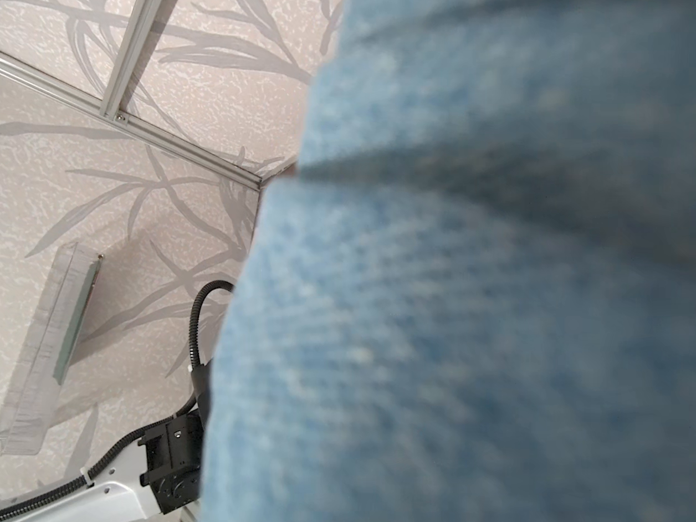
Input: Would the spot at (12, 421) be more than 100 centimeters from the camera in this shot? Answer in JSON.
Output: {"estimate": false}
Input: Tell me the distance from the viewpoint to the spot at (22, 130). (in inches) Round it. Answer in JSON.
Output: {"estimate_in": 26}
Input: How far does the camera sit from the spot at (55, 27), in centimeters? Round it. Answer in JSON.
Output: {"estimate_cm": 57}
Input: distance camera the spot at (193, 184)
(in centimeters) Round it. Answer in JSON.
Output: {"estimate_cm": 90}
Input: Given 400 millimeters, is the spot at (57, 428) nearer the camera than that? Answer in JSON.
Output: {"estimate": false}
